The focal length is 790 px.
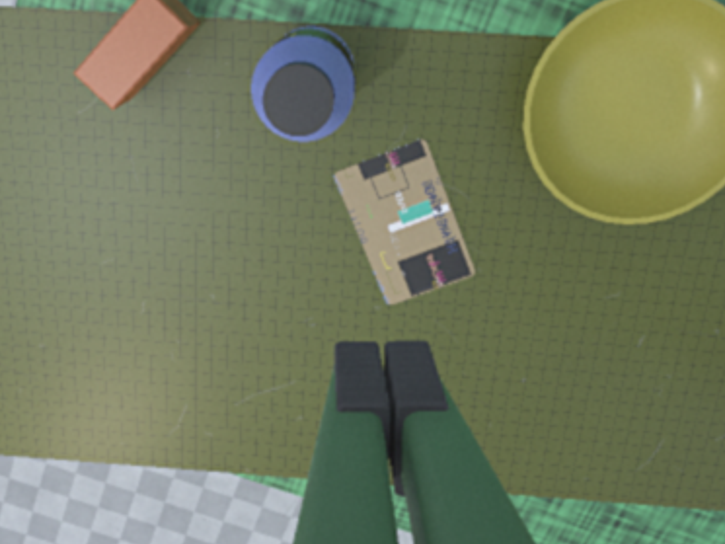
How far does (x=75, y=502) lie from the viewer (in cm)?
124.9

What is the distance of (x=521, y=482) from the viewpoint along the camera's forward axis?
0.51 m

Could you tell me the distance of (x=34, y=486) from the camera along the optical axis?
123.8 cm

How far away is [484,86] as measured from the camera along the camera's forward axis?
1.377 feet

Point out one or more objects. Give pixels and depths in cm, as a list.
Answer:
- bowl [646,106]: 42.0 cm
- card [404,221]: 44.6 cm
- bottle [305,84]: 32.1 cm

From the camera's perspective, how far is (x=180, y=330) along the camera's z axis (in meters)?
0.47

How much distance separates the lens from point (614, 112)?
42.1cm

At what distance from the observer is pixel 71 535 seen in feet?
4.17

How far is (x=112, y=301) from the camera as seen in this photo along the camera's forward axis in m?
0.46
